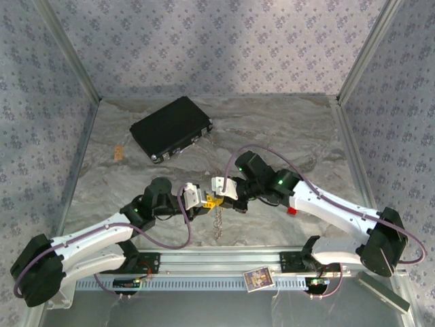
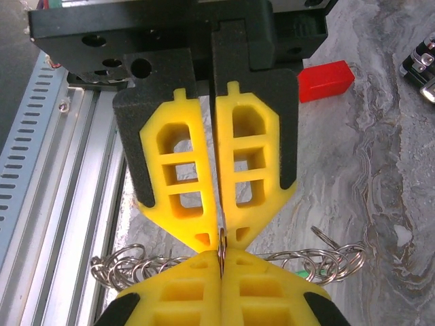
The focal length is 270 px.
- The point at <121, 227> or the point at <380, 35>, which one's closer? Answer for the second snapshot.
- the point at <121, 227>
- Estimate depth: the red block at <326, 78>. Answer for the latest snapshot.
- ~30.5 cm
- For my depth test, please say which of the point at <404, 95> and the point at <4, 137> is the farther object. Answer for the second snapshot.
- the point at <404, 95>
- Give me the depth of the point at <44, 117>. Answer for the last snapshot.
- ~30.4 cm
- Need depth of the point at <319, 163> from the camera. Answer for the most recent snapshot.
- ~29.7 cm
